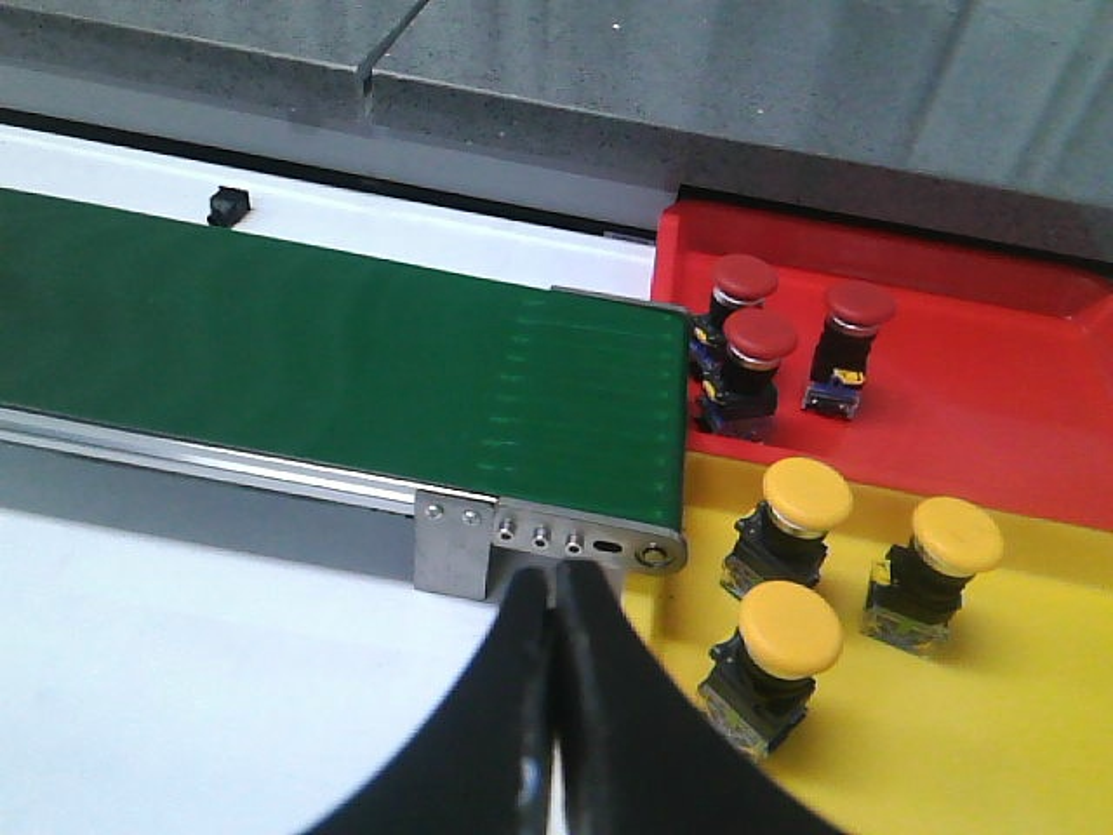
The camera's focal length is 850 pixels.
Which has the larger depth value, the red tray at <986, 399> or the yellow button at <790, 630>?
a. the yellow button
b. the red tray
b. the red tray
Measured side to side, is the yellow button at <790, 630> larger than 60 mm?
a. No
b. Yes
a. No
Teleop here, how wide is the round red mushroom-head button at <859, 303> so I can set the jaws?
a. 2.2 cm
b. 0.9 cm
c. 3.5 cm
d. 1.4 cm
c. 3.5 cm
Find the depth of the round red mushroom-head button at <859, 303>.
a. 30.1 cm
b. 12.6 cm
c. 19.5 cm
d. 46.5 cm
d. 46.5 cm
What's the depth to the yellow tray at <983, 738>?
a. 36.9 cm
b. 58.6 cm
a. 36.9 cm
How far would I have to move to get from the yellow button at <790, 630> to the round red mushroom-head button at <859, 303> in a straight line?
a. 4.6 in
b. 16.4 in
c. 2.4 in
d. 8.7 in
d. 8.7 in
